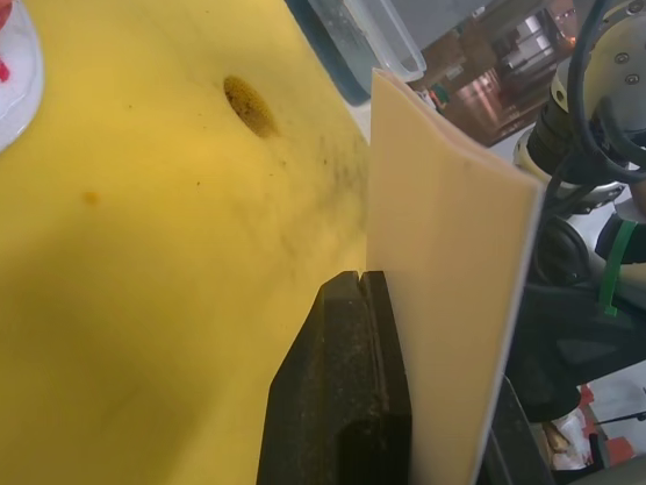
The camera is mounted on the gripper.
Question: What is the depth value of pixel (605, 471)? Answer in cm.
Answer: 22.2 centimetres.

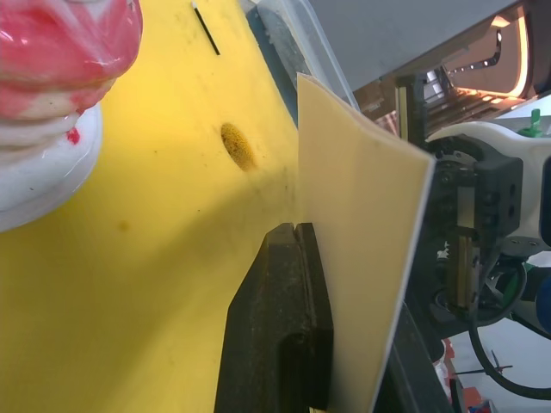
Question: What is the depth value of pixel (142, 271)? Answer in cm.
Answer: 14.7 centimetres.

